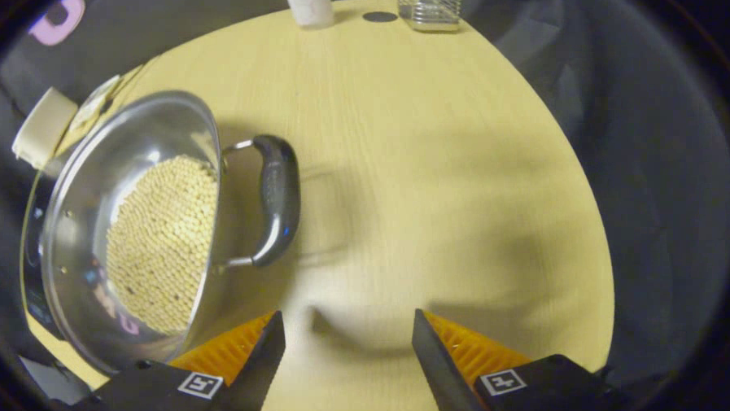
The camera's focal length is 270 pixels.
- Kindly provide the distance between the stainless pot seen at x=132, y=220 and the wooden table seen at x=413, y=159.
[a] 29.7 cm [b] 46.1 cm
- a
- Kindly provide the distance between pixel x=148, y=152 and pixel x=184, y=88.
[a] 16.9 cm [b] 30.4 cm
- a
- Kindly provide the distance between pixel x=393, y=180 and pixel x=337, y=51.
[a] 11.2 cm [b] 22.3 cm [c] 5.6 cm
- b
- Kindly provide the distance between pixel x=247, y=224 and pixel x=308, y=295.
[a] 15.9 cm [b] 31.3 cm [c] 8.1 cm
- c
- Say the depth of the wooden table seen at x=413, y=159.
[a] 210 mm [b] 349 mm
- a
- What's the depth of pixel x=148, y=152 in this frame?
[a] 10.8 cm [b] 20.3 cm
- b
